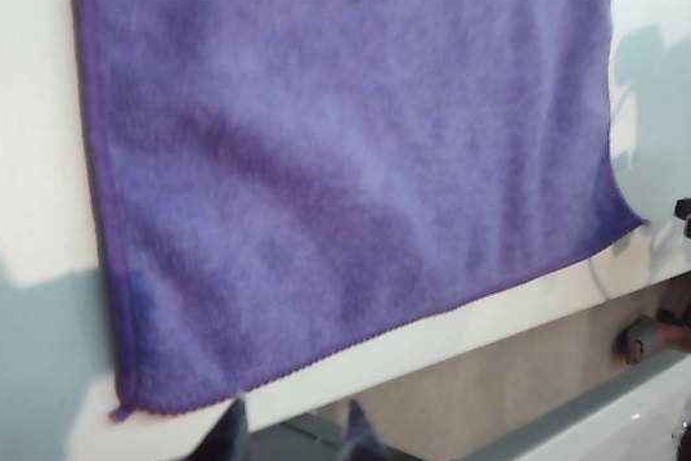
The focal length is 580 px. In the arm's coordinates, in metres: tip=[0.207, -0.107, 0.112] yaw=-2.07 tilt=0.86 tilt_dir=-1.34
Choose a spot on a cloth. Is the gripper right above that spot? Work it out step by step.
Cloth: at (346, 90)
Where the gripper would land: (109, 328)
Gap right in the image ≈ 0.079 m
Gap up in the image ≈ 0.076 m
Image right, in the arm's axes = (cos(yaw), sin(yaw)) = (cos(-2.07), sin(-2.07)) = (-0.479, -0.878)
Image up, in the arm's axes = (-sin(yaw), cos(yaw)) = (0.878, -0.479)
Move = gap right × image right + gap up × image up = 0.079 × (-0.479, -0.878) + 0.076 × (0.878, -0.479) = (0.029, -0.106) m
Target = tip + move = (0.207, -0.107) + (0.029, -0.106) = (0.236, -0.213) m
Length of the move = √(0.029² + (-0.106)²) = 0.110 m
Lined up (within 0.02 m)? 0.110 ≥ 0.02, so no
